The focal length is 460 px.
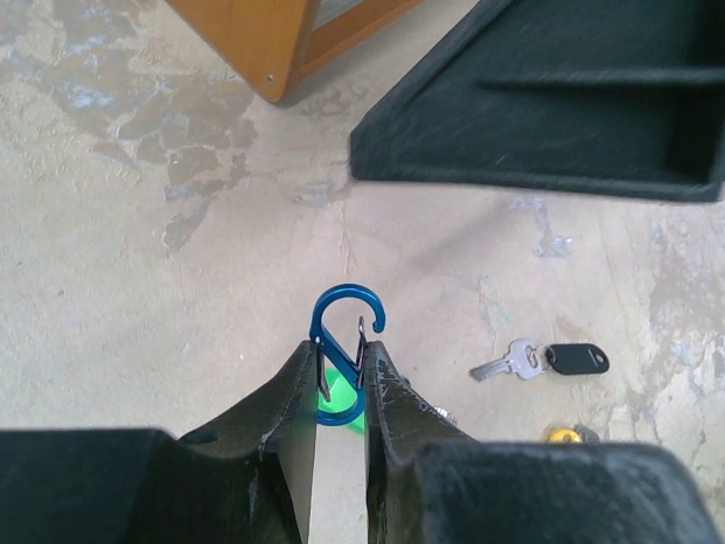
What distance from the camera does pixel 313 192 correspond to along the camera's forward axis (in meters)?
0.275

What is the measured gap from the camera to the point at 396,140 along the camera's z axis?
0.108 metres

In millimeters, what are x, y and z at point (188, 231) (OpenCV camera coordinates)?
(-93, -22, 244)

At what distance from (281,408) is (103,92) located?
9.49 inches

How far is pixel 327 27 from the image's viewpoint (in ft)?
0.930

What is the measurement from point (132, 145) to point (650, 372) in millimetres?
371

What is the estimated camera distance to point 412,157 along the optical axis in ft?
0.358

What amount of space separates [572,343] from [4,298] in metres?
0.325

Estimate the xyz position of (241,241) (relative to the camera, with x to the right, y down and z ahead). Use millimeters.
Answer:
(-67, -17, 252)

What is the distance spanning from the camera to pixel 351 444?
0.788 ft

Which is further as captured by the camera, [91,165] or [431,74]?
[91,165]

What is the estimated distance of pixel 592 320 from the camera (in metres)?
0.318

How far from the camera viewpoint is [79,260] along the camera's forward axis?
0.733 feet

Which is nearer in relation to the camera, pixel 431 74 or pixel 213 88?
pixel 431 74

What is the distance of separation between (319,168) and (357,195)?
0.029 metres

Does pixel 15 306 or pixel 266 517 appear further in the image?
pixel 15 306

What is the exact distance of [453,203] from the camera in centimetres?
30.6
